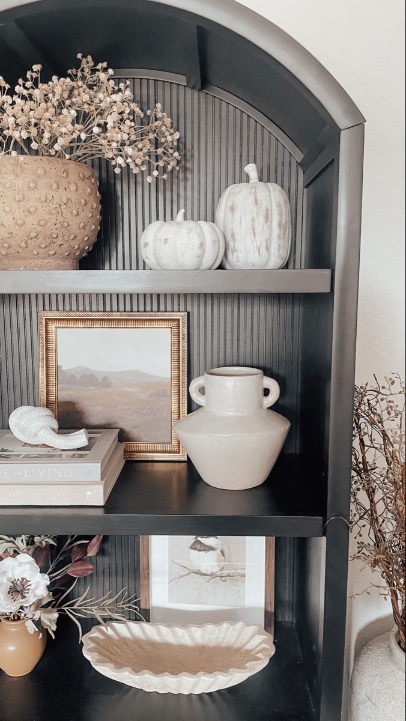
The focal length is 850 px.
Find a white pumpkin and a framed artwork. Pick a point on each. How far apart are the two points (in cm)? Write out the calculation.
White pumpkin: at (254, 223), depth ≈ 172.3 cm
Framed artwork: at (118, 376), depth ≈ 201.6 cm
Offset across the image ≈ 43.9 cm
Depth offset = 201.6 − 172.3 = 29.3 cm
Straight-line distance = √(offset across the image² + depth offset²) = √(43.9² + 29.3²) = 52.8 cm
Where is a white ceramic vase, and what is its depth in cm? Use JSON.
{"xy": [233, 426], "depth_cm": 172.9}
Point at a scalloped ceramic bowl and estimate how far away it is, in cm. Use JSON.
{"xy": [178, 655], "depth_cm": 197.8}
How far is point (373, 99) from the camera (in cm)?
201.0
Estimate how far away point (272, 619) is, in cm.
206.6
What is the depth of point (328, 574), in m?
1.667
